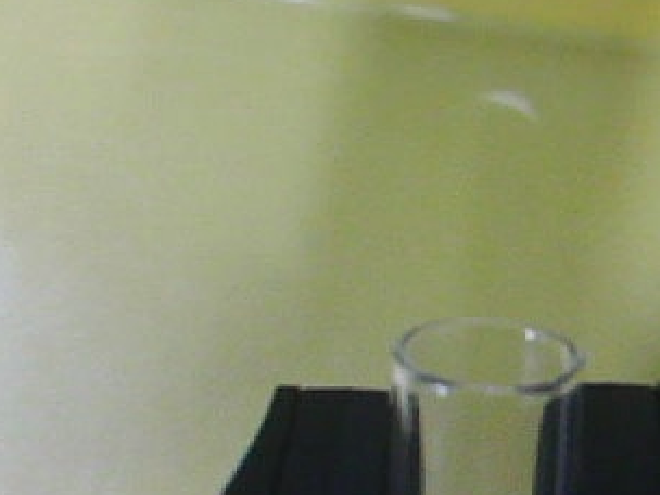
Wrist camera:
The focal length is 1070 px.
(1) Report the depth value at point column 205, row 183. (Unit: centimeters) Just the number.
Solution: 18.8
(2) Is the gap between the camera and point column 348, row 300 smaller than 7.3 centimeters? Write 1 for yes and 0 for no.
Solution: 0
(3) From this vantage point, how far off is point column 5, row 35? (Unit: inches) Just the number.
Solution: 8.0
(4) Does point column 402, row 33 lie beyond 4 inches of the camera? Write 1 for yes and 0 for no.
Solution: 1
